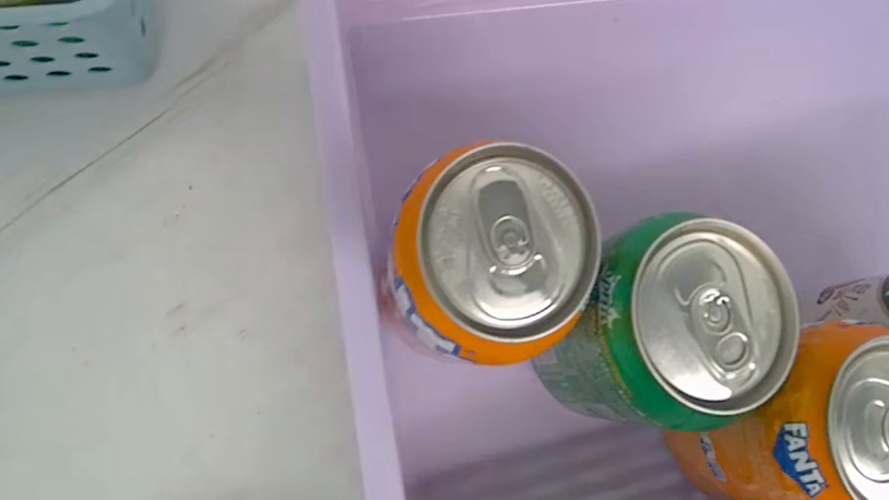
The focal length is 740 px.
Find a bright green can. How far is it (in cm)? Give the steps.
Location: (676, 353)
Edges: (627, 422), (745, 231)
Apparent size = √((745 − 627)² + (422 − 231)²) = 225 px
Real size ≈ 6.6 cm
Distance = focal length × real size ÷ apparent size = 740 × 6.6 ÷ 225 = 21.7 cm
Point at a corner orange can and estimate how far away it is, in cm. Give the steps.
Location: (494, 248)
Edges: (394, 227), (595, 277)
Apparent size = √((595 − 394)² + (277 − 227)²) = 207 px
Real size ≈ 5.9 cm
Distance = focal length × real size ÷ apparent size = 740 × 5.9 ÷ 207 = 21.1 cm
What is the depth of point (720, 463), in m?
0.27
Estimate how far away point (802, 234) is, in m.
0.35
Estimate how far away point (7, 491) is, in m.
0.27
